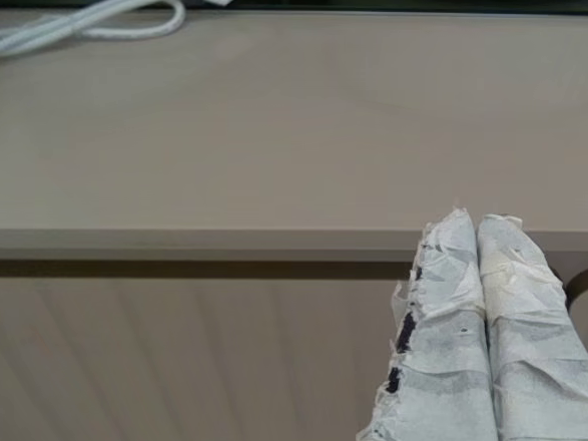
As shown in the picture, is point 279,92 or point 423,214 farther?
point 279,92

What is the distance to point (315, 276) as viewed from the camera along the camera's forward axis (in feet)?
1.264

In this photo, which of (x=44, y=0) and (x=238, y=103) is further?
(x=44, y=0)

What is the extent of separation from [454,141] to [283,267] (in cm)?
13.6

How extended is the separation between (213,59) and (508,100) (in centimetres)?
22.3

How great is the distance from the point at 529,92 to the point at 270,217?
21.4cm

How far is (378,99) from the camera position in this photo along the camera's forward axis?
18.23 inches

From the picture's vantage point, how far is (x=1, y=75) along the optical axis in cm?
53.3

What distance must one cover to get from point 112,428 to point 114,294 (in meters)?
0.157

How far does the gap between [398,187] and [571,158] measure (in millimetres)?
112

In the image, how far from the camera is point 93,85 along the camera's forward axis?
512 millimetres

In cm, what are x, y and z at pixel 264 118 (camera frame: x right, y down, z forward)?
(-1.6, -6.7, 45.7)

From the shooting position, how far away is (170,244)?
1.259 feet

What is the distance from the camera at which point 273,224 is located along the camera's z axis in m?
0.373

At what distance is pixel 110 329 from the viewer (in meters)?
0.441

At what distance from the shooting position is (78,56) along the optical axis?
0.547 metres

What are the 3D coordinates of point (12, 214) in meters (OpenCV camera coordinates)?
(-0.152, -0.002, 0.404)

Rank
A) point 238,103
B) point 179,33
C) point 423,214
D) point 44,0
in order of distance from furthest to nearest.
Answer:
point 44,0 → point 179,33 → point 238,103 → point 423,214

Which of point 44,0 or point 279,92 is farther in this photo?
point 44,0

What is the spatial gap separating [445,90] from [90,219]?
247mm

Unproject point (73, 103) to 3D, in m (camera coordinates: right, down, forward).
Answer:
(-0.145, -0.078, 0.494)

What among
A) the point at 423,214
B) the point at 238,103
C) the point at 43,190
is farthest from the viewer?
the point at 238,103

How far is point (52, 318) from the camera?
443 mm
